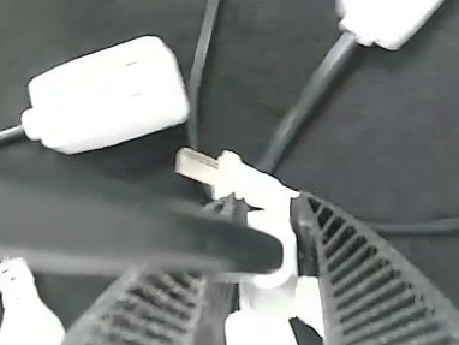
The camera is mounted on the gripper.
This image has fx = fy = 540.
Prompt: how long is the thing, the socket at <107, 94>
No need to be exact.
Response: 2 inches.

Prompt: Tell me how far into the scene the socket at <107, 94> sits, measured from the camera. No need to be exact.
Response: 8 inches.

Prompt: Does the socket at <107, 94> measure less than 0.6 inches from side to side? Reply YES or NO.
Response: NO.

